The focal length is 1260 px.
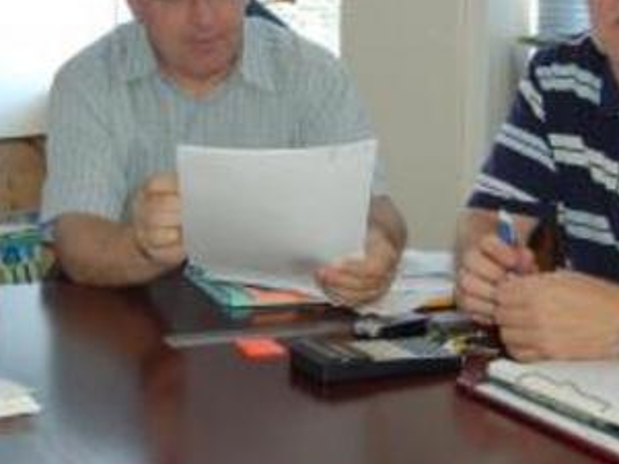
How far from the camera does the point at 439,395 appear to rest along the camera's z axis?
1206 mm

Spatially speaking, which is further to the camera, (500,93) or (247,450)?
(500,93)

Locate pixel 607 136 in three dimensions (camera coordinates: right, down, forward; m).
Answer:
(0.41, -0.13, 1.76)

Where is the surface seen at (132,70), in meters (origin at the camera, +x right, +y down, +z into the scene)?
(-0.29, -0.27, 2.07)

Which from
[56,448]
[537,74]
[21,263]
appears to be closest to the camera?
[56,448]

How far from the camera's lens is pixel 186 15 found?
1991 mm

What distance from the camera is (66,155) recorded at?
194cm

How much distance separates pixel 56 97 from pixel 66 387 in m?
0.90

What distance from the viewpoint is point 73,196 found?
1.90 meters

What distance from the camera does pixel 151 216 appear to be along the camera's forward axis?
5.14 ft

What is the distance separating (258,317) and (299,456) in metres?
0.49

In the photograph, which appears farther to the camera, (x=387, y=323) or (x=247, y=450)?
(x=387, y=323)

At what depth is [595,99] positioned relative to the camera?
5.89ft

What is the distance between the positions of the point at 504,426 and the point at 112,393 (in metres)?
0.37

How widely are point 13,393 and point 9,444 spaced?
11 cm

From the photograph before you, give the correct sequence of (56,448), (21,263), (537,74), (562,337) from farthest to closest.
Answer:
(21,263), (537,74), (562,337), (56,448)

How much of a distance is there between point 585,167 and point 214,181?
59 cm

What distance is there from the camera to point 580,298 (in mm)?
1257

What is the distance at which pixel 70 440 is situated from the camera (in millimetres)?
1058

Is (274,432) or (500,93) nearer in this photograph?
(274,432)

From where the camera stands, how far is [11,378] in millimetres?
1237

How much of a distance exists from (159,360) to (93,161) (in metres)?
0.69

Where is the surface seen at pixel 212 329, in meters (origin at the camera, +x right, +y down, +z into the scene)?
(-0.11, 0.11, 1.45)
